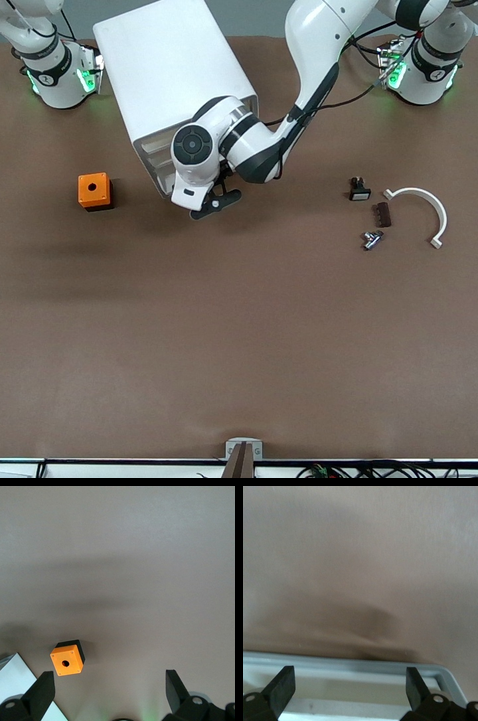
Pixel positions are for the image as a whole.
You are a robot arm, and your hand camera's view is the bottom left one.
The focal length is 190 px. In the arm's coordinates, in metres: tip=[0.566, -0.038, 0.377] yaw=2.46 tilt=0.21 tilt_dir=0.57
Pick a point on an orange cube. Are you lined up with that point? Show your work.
Orange cube: at (67, 658)
Going straight down, the gripper lands at: (126, 583)
Offset right in the picture ≈ -0.165 m
Offset up in the picture ≈ -0.205 m
Picture right, in the arm's axes = (cos(yaw), sin(yaw)) = (cos(2.46), sin(2.46)) = (-0.777, 0.630)
Picture up, in the arm's axes = (-sin(yaw), cos(yaw)) = (-0.630, -0.777)
Move = offset right × picture right + offset up × picture up = -0.165 × (-0.777, 0.630) + (-0.205) × (-0.630, -0.777) = (0.257, 0.055) m
Goal = tip + move = (0.566, -0.038) + (0.257, 0.055) = (0.823, 0.017) m
Length of the move = √(0.257² + 0.055²) = 0.263 m
Lined up (within 0.02 m)? 0.263 ≥ 0.02, so no
